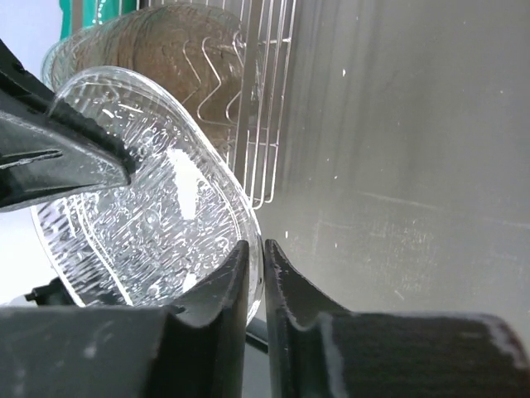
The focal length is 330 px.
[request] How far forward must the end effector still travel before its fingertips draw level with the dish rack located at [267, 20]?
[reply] approx. 326 mm
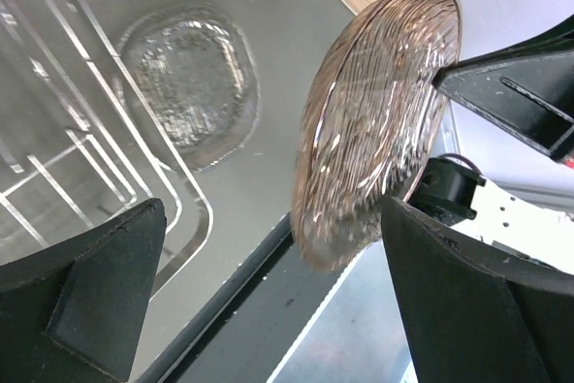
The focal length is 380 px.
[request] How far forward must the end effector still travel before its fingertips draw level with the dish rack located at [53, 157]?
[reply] approx. 101 mm
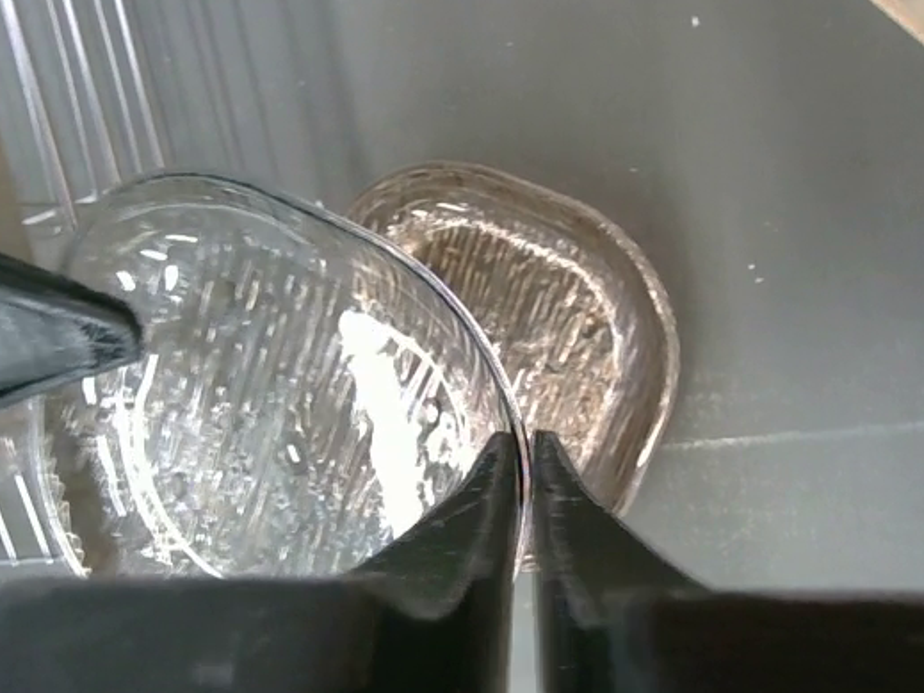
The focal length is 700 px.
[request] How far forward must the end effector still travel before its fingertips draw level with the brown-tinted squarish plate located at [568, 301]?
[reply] approx. 94 mm
